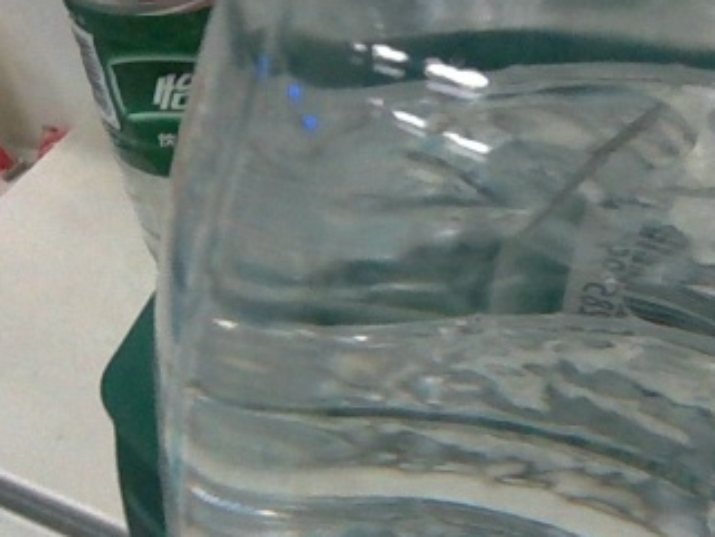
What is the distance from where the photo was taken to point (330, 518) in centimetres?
8.0

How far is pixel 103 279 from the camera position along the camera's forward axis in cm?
32.9

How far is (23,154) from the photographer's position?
767 millimetres

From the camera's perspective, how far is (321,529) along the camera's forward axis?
0.079m

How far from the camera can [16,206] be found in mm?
363

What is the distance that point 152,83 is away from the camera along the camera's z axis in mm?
234

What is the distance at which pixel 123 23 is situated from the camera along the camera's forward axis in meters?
0.225

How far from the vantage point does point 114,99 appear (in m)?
0.244
